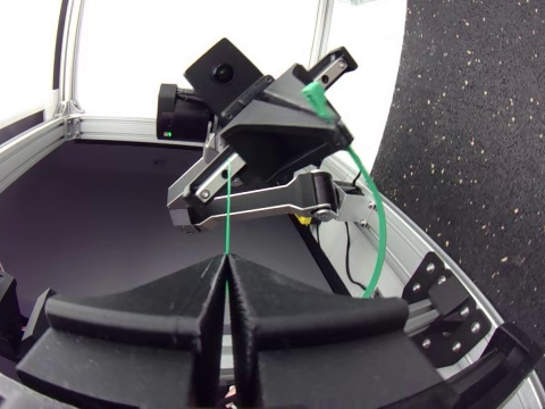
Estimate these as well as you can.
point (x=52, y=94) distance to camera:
48.0 cm
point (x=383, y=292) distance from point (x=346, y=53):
43.7 cm
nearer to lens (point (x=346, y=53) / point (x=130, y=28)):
point (x=346, y=53)
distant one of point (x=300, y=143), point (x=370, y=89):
point (x=370, y=89)
